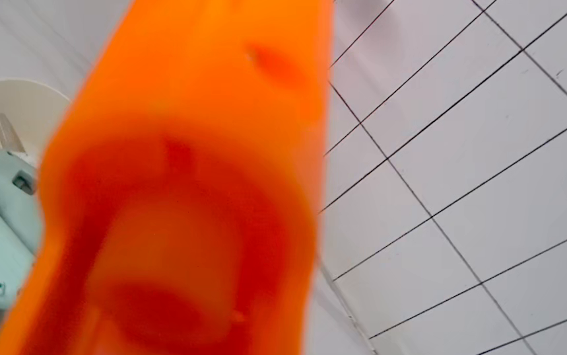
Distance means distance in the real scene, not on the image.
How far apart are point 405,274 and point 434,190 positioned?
10.0cm

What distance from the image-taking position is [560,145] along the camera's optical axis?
0.494 metres

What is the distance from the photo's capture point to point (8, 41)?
45.8 cm

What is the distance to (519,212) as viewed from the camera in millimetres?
516

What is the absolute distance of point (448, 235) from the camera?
0.554m

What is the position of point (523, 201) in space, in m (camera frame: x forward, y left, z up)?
(0.514, -0.227, -0.022)

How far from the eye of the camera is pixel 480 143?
52.8 centimetres

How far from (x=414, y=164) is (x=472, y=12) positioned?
0.514 ft

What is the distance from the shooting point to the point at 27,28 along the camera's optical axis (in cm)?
49.3

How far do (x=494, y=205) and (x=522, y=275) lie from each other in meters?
0.069

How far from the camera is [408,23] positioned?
0.553 meters

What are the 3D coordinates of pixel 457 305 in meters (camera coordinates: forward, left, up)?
(0.553, -0.181, -0.132)

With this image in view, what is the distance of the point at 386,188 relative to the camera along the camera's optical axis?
0.588 meters

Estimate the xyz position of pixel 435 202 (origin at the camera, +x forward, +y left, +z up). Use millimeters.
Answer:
(558, -161, -27)

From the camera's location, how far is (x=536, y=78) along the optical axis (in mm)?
497
